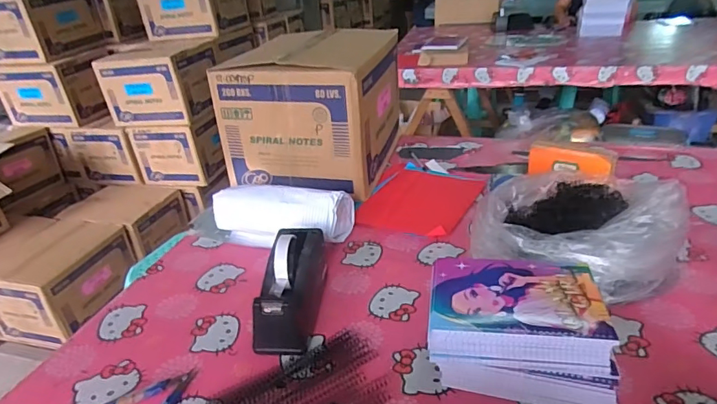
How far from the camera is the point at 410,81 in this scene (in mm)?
2370

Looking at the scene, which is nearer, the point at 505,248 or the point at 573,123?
the point at 505,248

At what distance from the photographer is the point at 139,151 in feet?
8.167

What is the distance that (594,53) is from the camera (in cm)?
232.6

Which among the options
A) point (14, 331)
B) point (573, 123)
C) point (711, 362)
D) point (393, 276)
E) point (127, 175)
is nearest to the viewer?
point (711, 362)

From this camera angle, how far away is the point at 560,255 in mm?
685

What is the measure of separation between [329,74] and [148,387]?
64.1cm

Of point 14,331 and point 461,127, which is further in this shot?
point 461,127

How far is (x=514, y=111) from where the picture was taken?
100.02 inches

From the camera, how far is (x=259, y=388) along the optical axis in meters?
0.626

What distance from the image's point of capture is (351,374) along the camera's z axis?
2.089ft

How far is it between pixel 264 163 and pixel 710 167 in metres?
1.035

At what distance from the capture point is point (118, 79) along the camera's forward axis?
7.909ft

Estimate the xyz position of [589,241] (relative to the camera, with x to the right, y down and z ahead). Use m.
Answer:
(0.329, 0.057, 0.678)

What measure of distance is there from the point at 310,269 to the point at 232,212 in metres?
0.299

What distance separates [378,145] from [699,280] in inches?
26.65

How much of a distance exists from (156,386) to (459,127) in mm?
2113

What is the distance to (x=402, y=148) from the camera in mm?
1350

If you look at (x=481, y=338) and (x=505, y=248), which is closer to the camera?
(x=481, y=338)

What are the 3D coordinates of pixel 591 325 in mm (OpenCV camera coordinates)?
(259, 138, 530)

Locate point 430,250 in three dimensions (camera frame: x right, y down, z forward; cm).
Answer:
(13.4, 9.0, 89.2)

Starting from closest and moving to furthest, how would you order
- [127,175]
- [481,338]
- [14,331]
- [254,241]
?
[481,338]
[254,241]
[14,331]
[127,175]

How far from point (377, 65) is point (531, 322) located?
717 mm
